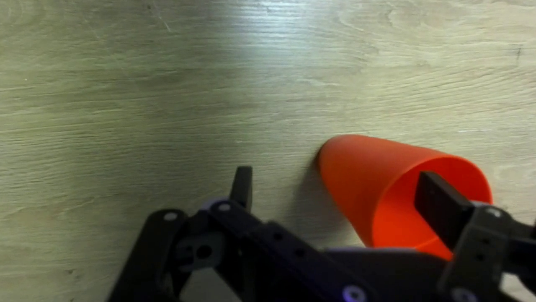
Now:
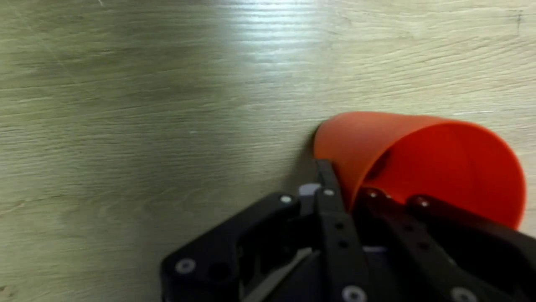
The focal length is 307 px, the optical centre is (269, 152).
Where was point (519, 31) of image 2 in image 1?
[518, 62]
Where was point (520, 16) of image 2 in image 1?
[520, 49]
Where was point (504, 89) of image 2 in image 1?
[501, 112]
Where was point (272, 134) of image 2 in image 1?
[306, 145]
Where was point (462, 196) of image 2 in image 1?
hidden
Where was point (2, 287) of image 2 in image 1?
[71, 271]
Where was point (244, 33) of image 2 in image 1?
[288, 58]
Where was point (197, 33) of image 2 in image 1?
[248, 57]
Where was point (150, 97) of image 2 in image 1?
[205, 111]
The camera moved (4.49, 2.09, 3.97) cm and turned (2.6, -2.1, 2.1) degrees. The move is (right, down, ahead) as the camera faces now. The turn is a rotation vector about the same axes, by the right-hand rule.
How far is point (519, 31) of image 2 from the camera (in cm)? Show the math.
In image 1: (518, 62)
Lens distortion: small
With the camera's turn undone = (518, 62) rotated by (-2.6, 2.1, -2.1) degrees = (530, 65)
Parallax in y = 65 - 31 = 34 px
Pixels from centre = 65 - 152 = -87 px
Depth = (focal length × move down - pixels from centre × move ahead) / parallax = (307 × 2.09 - (-87) × 3.97) / 34 = (641.63 - (-345.39)) / 34 = 987.02 / 34 = 29.0 cm
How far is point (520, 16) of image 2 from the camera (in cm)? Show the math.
In image 1: (520, 49)
Lens distortion: small
With the camera's turn undone = (520, 49) rotated by (-2.6, 2.1, -2.1) degrees = (532, 52)
Parallax in y = 52 - 16 = 36 px
Pixels from centre = 52 - 152 = -100 px
Depth = (focal length × move down - pixels from centre × move ahead) / parallax = (307 × 2.09 - (-100) × 3.97) / 36 = (641.63 - (-397)) / 36 = 1038.63 / 36 = 28.9 cm
